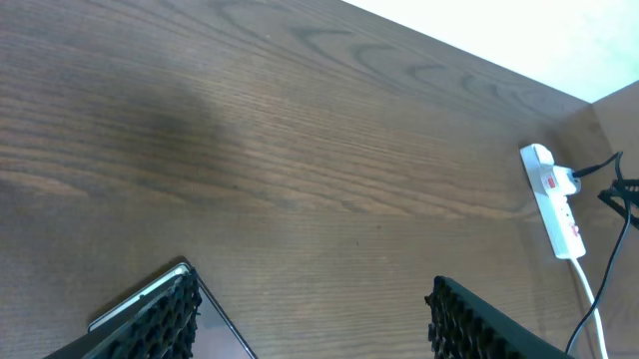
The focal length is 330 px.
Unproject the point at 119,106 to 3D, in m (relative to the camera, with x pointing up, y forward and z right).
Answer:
(0.068, 0.295, -0.186)

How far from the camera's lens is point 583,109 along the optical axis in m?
0.854

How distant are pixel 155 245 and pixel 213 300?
2.63 inches

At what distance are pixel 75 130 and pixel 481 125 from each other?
58.6cm

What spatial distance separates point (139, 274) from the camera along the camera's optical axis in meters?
0.256

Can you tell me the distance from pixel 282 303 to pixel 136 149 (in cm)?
19.3

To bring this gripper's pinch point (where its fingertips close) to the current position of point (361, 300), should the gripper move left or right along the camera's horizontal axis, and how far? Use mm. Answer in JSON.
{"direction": "right", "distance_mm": 43}

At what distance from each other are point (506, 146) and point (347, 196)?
1.268 ft

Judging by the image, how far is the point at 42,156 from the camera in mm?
253

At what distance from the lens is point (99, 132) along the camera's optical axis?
279 millimetres

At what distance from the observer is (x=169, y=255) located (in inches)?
10.68

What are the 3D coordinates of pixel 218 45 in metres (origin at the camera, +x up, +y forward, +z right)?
(0.155, 0.371, -0.119)

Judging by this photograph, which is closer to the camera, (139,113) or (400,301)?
(139,113)

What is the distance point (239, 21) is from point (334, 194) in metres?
0.245

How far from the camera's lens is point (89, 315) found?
233mm

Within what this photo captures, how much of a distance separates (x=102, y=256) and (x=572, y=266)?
2.239 ft

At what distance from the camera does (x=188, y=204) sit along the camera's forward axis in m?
0.293

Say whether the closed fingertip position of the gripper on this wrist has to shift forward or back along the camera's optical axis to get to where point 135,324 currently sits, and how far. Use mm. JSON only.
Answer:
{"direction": "back", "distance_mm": 28}

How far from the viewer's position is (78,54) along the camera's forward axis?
29.5 cm

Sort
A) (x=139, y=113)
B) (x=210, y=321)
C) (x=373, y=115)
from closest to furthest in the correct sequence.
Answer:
(x=210, y=321)
(x=139, y=113)
(x=373, y=115)

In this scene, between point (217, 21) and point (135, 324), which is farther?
point (217, 21)

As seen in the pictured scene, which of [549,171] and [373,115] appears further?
[549,171]

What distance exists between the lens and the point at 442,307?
0.089 metres

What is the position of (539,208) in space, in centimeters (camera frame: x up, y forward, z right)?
(-5.1, 57.0, 38.5)

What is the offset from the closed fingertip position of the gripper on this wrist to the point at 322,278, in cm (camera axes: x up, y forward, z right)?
(-6.7, 23.4, 0.2)

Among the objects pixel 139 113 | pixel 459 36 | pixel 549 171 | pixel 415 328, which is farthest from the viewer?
pixel 459 36

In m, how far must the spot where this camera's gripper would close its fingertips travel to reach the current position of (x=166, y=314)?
0.041
